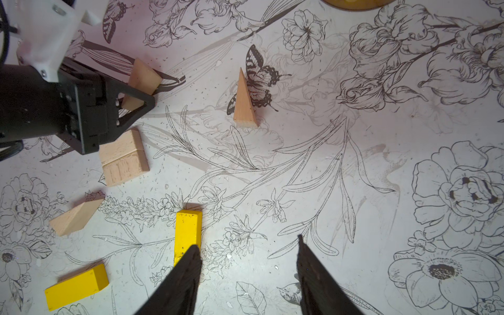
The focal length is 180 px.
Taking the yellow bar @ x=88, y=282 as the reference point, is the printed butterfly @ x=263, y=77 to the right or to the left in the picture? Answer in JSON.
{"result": "right"}
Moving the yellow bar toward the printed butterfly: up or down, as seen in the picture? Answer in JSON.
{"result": "up"}
